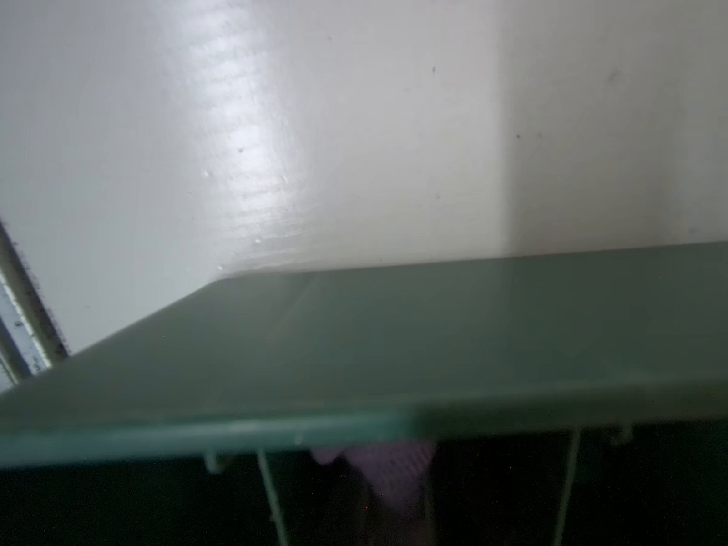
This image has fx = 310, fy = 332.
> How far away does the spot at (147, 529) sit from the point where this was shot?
8.2 cm
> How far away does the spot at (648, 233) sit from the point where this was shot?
10.7 cm
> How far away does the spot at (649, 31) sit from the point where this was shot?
8.8 cm
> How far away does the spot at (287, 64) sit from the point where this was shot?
9.8 cm
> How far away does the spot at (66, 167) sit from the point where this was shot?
11.4 cm
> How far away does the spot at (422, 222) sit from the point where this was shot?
11.1 cm
